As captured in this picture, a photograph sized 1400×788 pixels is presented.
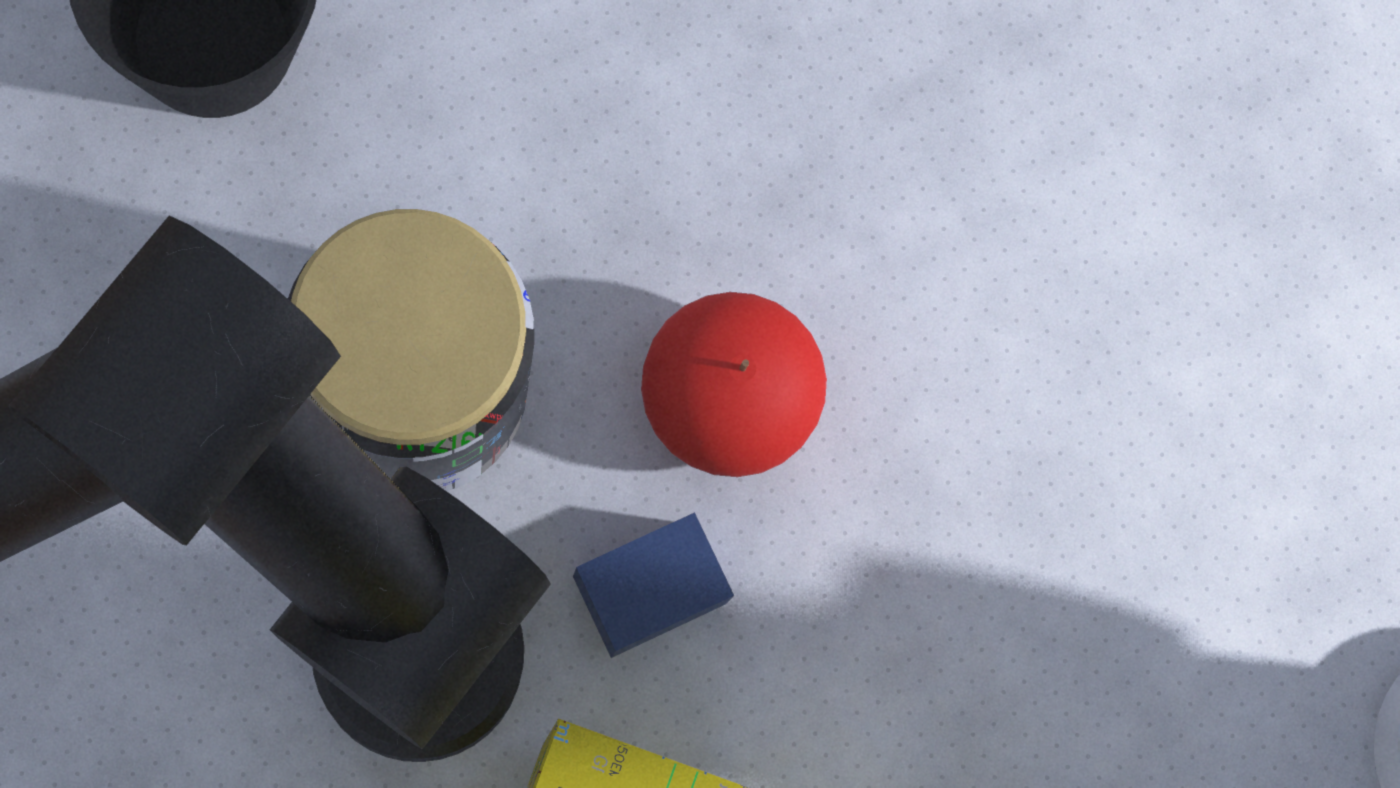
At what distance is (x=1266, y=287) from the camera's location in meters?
1.072

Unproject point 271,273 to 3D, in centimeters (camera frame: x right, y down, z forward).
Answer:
(-16.4, -4.6, 103.7)

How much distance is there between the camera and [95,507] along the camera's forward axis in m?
0.723

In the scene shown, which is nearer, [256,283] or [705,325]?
[256,283]

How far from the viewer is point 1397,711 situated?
1.019m

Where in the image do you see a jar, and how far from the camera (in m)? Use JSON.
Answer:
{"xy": [421, 342], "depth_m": 0.917}

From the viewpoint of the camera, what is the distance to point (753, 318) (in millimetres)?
990

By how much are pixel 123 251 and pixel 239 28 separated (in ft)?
0.322

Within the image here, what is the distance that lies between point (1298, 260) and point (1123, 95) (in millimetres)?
96

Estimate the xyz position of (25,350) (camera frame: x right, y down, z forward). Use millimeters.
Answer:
(-255, -16, 1024)

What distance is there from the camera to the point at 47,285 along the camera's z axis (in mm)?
1029

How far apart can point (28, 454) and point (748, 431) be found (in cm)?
33.6

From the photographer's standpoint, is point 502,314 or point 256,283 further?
point 502,314

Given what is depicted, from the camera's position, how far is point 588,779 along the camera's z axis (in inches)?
33.52

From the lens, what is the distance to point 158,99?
1025 millimetres

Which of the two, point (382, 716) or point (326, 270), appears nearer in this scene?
point (382, 716)

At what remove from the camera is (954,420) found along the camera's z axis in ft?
3.447

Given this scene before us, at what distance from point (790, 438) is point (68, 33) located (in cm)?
32.3
